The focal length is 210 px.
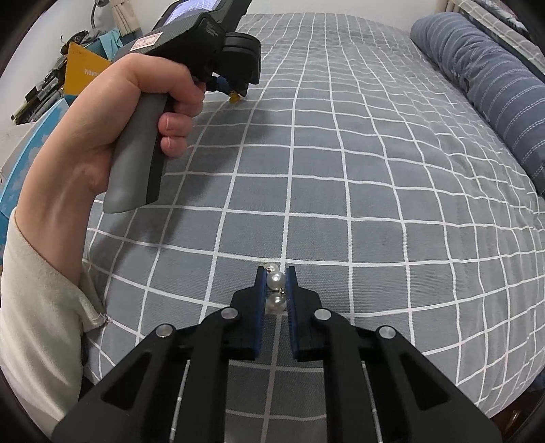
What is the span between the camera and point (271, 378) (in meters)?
0.102

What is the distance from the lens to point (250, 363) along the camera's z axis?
107 mm

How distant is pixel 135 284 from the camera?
133 mm

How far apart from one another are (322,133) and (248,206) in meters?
0.114

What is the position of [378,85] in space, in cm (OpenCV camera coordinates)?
(18.2, -24.8, 28.9)

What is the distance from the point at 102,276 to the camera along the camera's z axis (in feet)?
0.448

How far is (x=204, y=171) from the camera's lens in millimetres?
182

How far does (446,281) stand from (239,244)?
171 mm

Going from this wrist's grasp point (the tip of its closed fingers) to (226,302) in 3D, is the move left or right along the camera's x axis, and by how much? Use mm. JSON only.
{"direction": "left", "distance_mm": 35}

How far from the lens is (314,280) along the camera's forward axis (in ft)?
0.444

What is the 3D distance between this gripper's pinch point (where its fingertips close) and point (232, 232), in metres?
0.051

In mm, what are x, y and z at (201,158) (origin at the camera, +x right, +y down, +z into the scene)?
(-75, -61, 190)

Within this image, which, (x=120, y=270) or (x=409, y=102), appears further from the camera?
(x=409, y=102)

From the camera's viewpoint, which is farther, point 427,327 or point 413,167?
point 413,167

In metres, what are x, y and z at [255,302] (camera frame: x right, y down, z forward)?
(-0.010, 0.035, 0.084)

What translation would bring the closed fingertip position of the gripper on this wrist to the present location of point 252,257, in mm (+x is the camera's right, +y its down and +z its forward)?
(-19, -11, 14)

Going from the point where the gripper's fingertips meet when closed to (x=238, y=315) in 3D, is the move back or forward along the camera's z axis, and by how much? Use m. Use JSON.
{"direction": "back", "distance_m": 0.055}

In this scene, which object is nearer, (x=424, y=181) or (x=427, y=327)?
(x=427, y=327)

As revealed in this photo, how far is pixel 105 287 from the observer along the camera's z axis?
131mm

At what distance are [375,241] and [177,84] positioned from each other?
178 millimetres

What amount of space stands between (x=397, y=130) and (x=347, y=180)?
0.119 metres

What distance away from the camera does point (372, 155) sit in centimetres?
18.8

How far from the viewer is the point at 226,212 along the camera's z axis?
16.2cm

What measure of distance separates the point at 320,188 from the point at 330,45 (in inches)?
22.59

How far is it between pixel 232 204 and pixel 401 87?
38.8 centimetres

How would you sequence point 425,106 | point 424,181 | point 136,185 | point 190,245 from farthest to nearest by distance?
1. point 425,106
2. point 424,181
3. point 190,245
4. point 136,185

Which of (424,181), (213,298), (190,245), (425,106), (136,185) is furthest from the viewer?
(425,106)
